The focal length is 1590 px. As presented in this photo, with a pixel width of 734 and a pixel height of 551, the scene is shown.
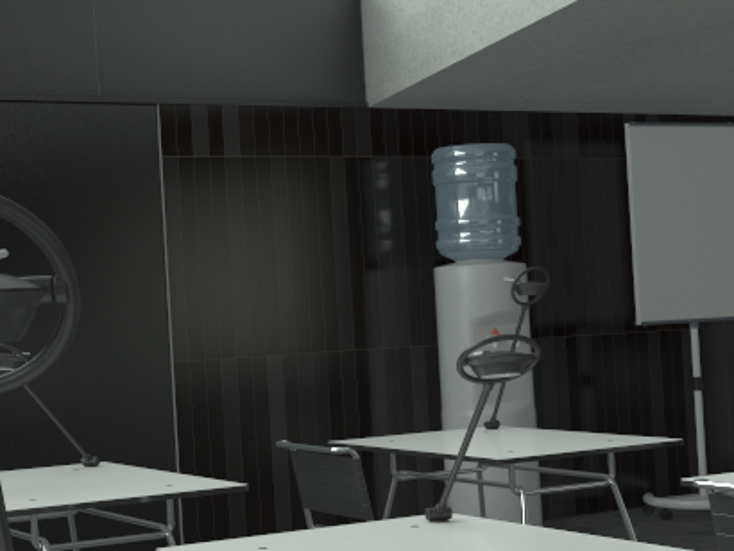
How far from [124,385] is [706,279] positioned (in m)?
2.96

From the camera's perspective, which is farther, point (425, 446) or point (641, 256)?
point (641, 256)

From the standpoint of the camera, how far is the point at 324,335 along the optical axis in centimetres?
711

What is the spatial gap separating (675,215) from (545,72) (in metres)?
1.12

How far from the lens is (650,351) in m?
8.20

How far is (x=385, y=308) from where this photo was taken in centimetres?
730

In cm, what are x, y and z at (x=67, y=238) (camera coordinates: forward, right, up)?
(645, -123, 15)

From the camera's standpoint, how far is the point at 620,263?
8.11 metres

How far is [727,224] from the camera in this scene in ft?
26.1

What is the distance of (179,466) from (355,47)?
6.83 feet

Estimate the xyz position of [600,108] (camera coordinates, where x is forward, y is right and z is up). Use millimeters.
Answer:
(7994, 1139, 823)

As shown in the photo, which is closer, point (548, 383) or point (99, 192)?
point (99, 192)

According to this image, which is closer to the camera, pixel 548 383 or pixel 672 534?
pixel 672 534

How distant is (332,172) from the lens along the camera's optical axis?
7.17 meters

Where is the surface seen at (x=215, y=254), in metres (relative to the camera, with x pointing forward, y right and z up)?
(6.82, -0.65, 0.09)

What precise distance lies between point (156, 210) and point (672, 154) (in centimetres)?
260

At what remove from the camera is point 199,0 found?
6.85 meters

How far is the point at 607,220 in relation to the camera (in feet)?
26.5

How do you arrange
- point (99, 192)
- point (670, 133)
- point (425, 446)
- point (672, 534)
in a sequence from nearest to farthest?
point (425, 446) < point (99, 192) < point (672, 534) < point (670, 133)

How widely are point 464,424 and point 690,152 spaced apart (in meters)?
1.84

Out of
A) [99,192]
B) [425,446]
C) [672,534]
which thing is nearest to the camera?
[425,446]

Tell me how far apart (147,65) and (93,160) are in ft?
1.59

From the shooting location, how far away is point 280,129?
23.1 feet
